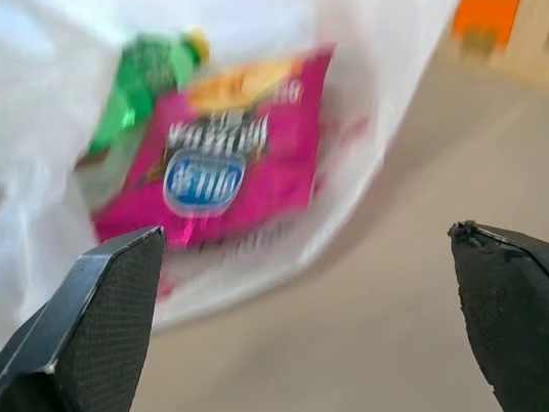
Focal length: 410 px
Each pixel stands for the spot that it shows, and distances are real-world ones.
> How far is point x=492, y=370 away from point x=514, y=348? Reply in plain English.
The vector from point x=492, y=370 to point x=514, y=348 has a length of 1.0 centimeters.
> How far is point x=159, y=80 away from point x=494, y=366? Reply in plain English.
The vector from point x=159, y=80 to point x=494, y=366 has a length of 27.2 centimeters.
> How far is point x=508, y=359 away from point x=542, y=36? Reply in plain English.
The vector from point x=508, y=359 to point x=542, y=36 has a length of 31.1 centimeters.
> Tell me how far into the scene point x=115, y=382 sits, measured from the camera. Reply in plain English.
From the viewpoint of this photo, point x=115, y=382 is 6.9 centimeters away.
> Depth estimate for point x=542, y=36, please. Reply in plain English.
In this image, the depth of point x=542, y=36 is roughly 29.8 centimeters.
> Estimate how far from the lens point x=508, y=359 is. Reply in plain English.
From the viewpoint of this photo, point x=508, y=359 is 7.6 centimeters away.
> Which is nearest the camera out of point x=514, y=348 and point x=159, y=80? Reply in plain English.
Measured from the camera, the closer of point x=514, y=348 and point x=159, y=80 is point x=514, y=348.
